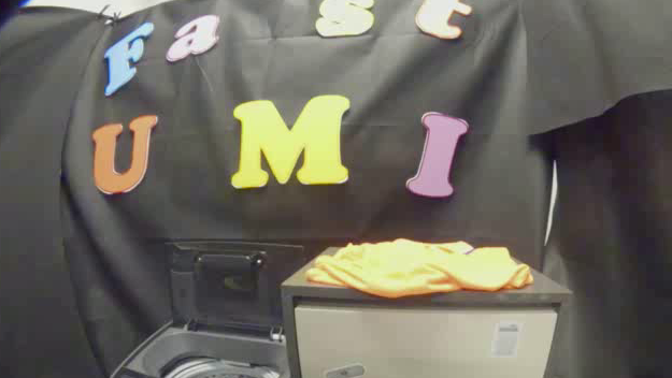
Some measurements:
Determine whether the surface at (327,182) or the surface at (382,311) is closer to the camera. The surface at (382,311).
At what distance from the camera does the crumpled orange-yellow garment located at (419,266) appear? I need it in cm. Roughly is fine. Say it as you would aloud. Forty-one centimetres.
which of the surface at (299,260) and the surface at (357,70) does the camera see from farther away The surface at (357,70).
